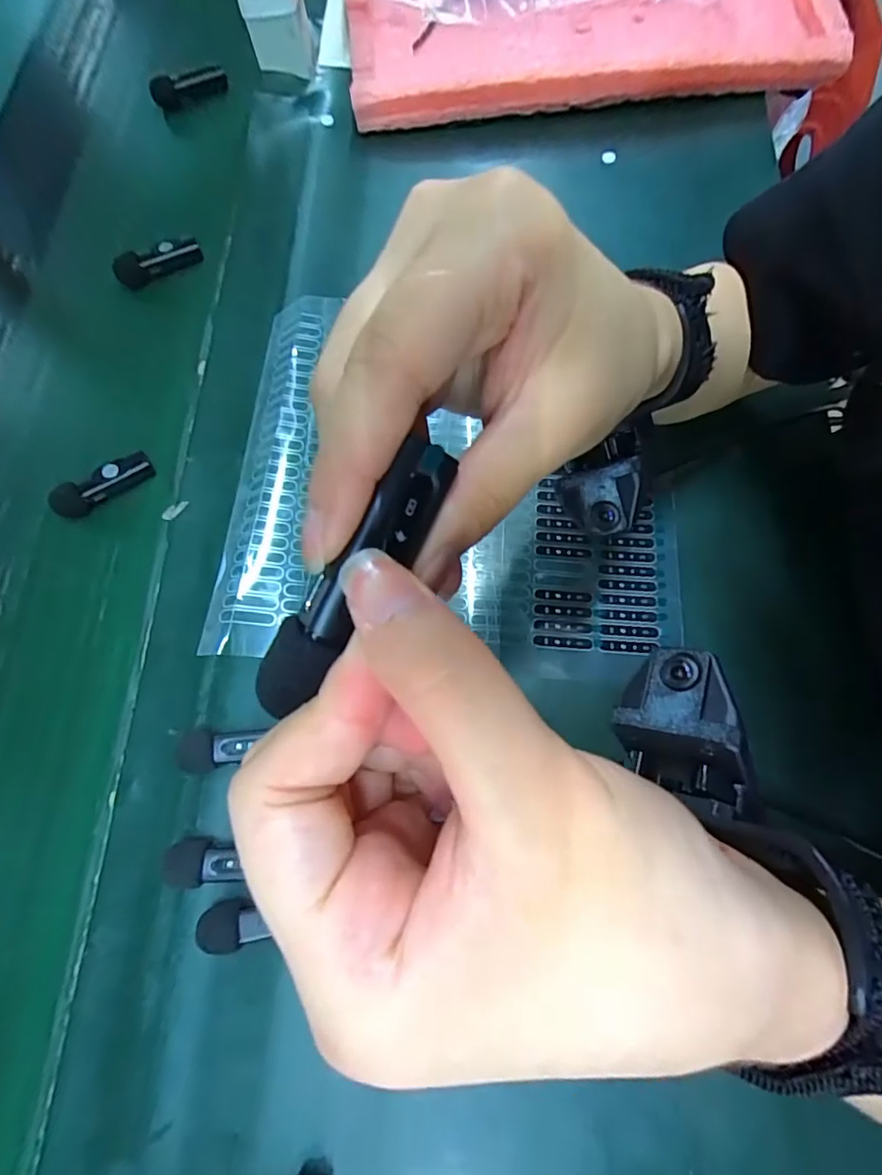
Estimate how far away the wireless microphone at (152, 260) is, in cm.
39.8
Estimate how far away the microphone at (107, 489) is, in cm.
34.2
